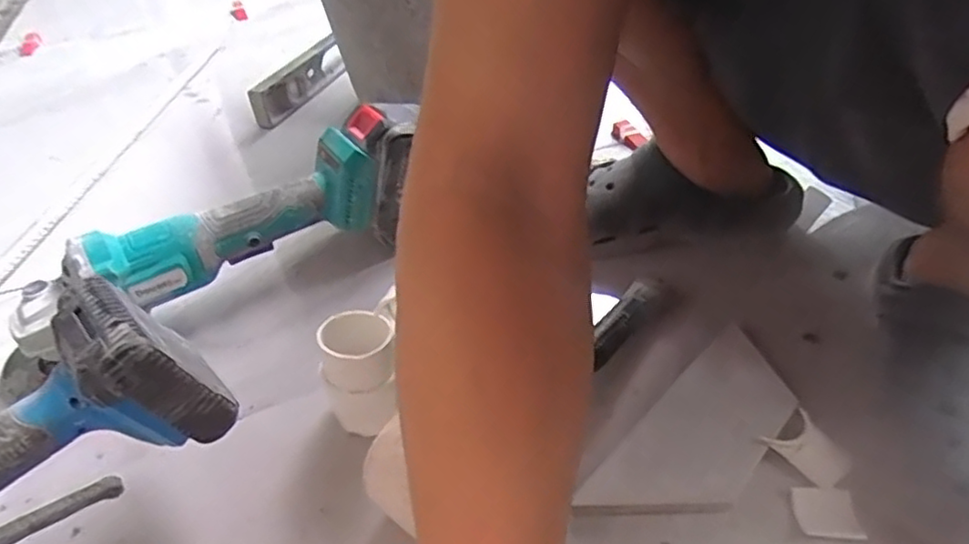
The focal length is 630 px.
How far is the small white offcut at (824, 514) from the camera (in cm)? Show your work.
Edges: (790, 489), (867, 538)
Actual size: about 5.5 cm
Size in the image = sqrt((867 - 790)^2 + (538 - 489)^2) = 91 px
Distance = focal length * actual size / size in the image = 630 * 5.5 / 91 = 38.1 cm
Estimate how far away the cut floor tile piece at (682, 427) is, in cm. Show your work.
Edges: (743, 332), (578, 515)
Actual size: about 16.7 cm
Size in the image = sqrt((743 - 578)^2 + (515 - 332)^2) = 246 px
Distance = focal length * actual size / size in the image = 630 * 16.7 / 246 = 42.8 cm
